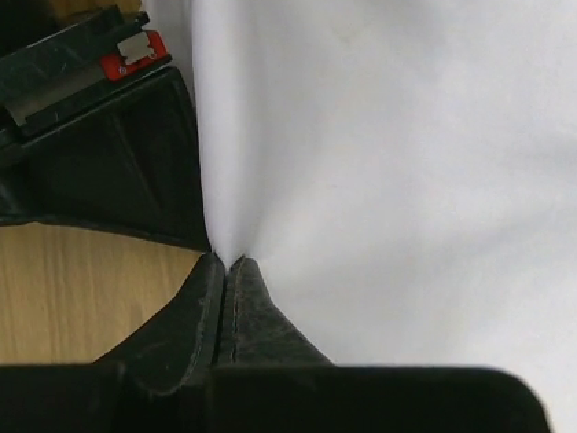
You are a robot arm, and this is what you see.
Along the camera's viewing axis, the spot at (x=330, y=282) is 216 mm out.
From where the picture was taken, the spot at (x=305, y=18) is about 212 mm away.
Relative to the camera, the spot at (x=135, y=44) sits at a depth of 151 mm.
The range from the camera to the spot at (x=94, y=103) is 153 mm.
